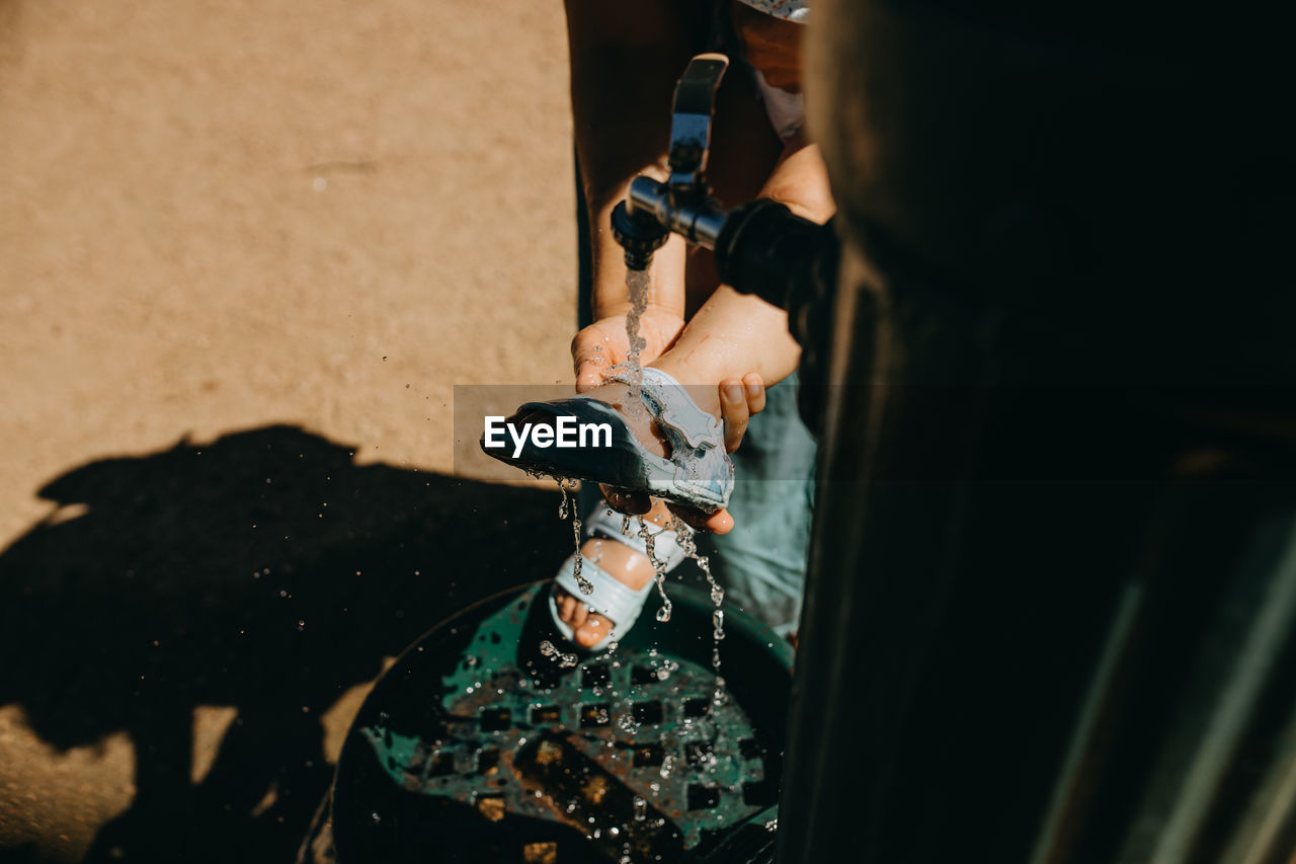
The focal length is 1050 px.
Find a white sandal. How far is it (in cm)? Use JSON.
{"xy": [610, 583], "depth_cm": 65.4}
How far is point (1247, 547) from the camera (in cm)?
18.8
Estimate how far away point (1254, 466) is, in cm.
18.4
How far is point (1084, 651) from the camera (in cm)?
20.5
